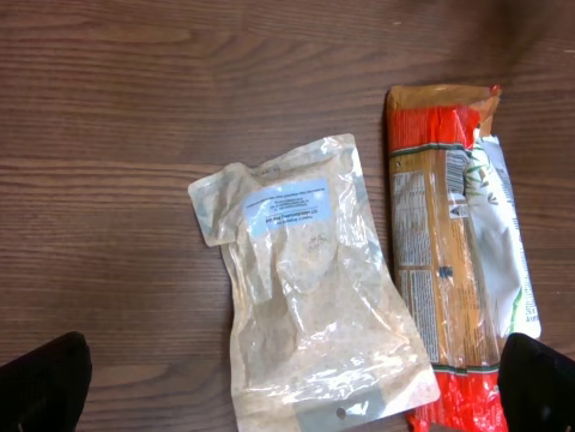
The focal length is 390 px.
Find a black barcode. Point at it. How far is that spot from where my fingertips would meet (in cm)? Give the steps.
Where the fingertips would meet: at (284, 355), depth ≈ 9.5 cm
Black barcode: at (455, 155), depth ≈ 31.2 cm
Forward = object depth - fingertip depth = 31.2 - 9.5 = 21.7 cm
Right of the fingertips ≈ 13.6 cm
Down from the fingertips ≈ -8.3 cm
Total distance = sqrt(forward^2 + right^2 + down^2) = sqrt(21.7^2 + 13.6^2 + (-8.3)^2) = 26.9 cm
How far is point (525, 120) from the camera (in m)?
0.402
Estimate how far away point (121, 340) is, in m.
0.303
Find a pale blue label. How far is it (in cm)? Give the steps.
Position in the image: (288, 204)
Edge pixels: (244, 216), (328, 195)
Span in the image = sqrt((328 - 244)^2 + (216 - 195)^2) = 87 px
Actual span ≈ 7.3 cm
Depth = focal length * actual span / span in the image = 390 * 7.3 / 87 = 32.7 cm
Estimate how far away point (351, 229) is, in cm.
33.4
